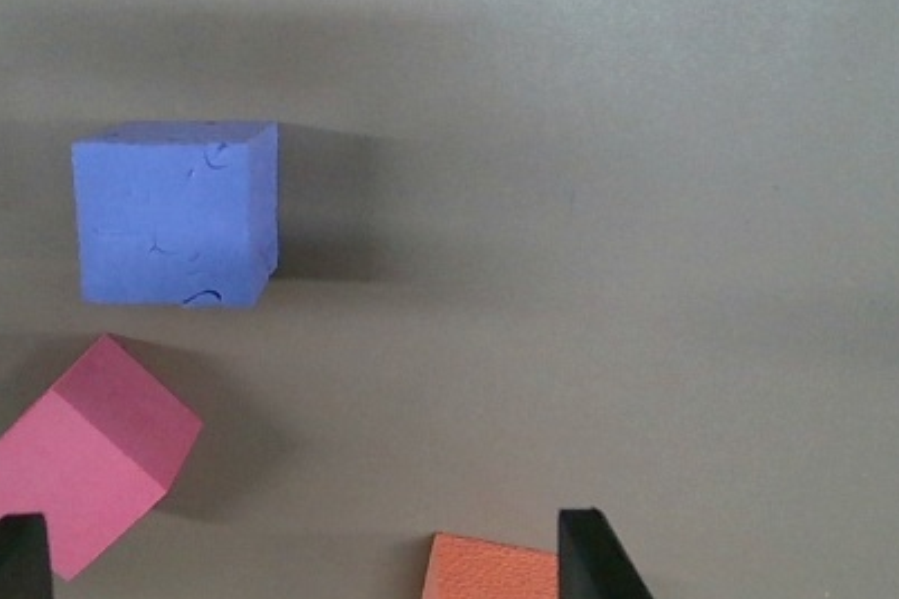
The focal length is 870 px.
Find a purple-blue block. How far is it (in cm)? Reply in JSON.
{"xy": [175, 200], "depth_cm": 30.0}
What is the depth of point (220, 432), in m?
0.38
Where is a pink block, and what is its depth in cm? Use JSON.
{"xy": [97, 452], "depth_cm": 32.4}
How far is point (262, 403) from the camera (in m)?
0.38
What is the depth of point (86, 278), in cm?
30.8
